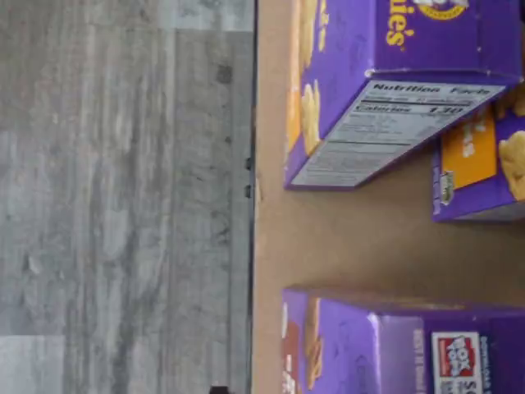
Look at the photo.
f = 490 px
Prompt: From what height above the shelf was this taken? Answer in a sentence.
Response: It's 332 millimeters up.

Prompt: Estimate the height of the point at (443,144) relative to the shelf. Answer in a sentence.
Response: It's 23 millimeters up.

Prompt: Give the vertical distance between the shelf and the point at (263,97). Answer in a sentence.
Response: Its height is 0 millimeters.

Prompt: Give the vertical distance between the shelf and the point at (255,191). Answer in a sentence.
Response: It's 0 millimeters up.

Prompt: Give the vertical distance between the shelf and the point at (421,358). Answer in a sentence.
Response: It's 202 millimeters up.

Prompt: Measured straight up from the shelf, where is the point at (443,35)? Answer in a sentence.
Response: It's 201 millimeters up.

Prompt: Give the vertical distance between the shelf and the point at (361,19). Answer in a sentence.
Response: It's 193 millimeters up.

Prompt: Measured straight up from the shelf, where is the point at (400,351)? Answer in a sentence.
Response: It's 202 millimeters up.

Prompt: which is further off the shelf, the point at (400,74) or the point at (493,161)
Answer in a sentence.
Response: The point at (400,74) is higher.

